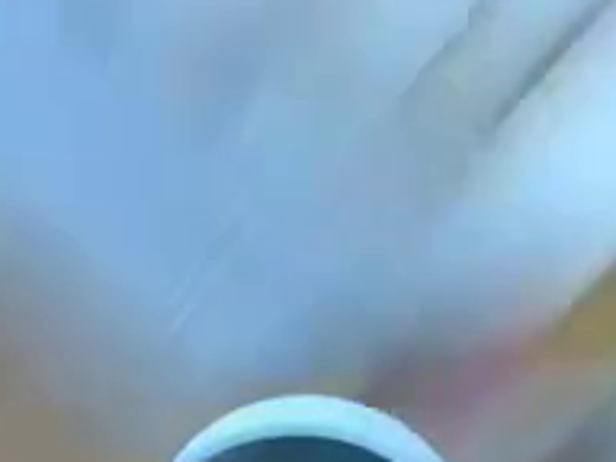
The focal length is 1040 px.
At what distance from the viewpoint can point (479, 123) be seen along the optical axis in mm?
382

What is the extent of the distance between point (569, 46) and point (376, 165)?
0.090m

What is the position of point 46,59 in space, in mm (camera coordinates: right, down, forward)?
(-80, -52, 338)

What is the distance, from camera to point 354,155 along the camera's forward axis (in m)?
0.364

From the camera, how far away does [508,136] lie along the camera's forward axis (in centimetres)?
38.0

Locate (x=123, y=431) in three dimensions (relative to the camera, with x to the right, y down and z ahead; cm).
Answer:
(-5.6, 6.1, 31.3)

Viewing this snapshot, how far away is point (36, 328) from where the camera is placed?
0.317 m

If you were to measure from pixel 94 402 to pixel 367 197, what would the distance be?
0.376 ft

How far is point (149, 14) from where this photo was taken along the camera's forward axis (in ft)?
1.150

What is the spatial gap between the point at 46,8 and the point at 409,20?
0.123m

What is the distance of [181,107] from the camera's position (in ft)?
1.136

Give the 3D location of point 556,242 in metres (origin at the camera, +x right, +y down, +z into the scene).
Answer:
(0.090, 0.004, 0.373)

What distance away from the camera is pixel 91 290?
1.064 ft

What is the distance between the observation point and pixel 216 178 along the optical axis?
1.124 feet

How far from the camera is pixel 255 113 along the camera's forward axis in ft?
1.154

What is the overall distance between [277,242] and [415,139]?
6.5 cm

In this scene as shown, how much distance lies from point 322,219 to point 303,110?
3.7cm

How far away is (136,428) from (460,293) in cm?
11.9
